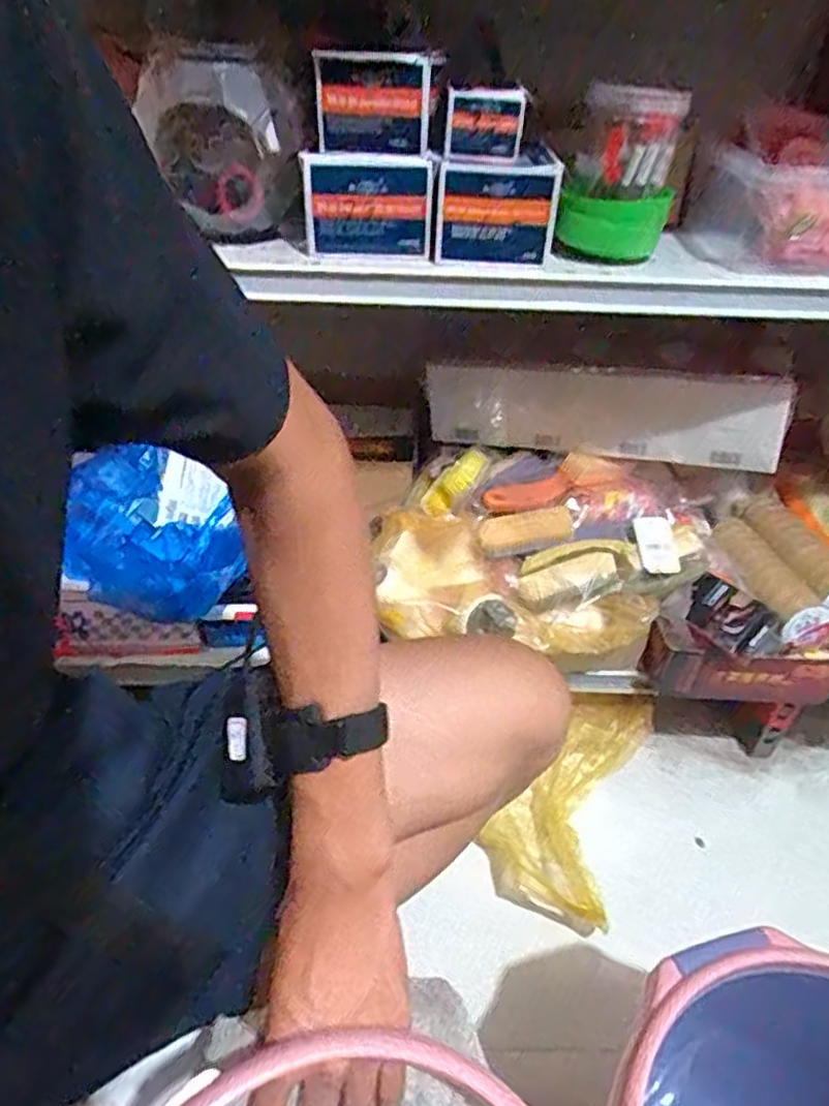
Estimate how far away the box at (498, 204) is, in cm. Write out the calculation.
Opposite edges: (436, 203), (558, 202)
True size ≈ 10.4 cm
Apparent size = √((558 - 436)² + (203 - 202)²) = 122 px
Focal length ≈ 710 px
Distance = focal length × true size / apparent size = 710 × 10.4 / 122 = 60.5 cm
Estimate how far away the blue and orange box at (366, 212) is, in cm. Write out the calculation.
Opposite edges: (303, 205), (431, 205)
True size ≈ 10.9 cm
Apparent size = 431 - 303 = 128 px
Distance = focal length × true size / apparent size = 710 × 10.9 / 128 = 60.5 cm
